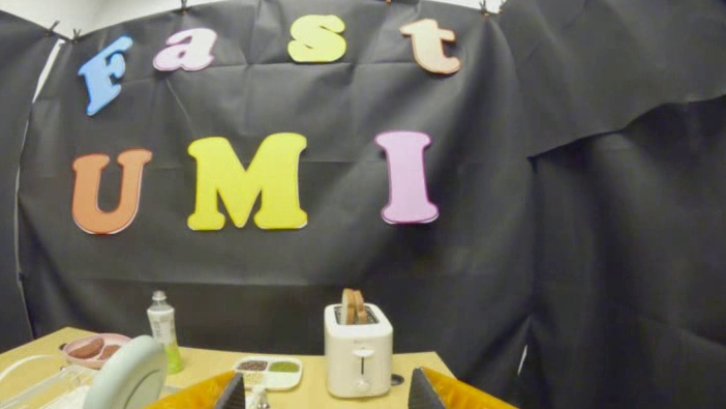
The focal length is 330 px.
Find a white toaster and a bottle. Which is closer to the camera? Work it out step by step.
White toaster: at (359, 344), depth ≈ 57.9 cm
Bottle: at (161, 313), depth ≈ 66.6 cm
Compare the depths: 57.9 < 66.6
Closer to the camera: white toaster
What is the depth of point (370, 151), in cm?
93.8
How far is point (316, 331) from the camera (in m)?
0.93
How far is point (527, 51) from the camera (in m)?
0.79
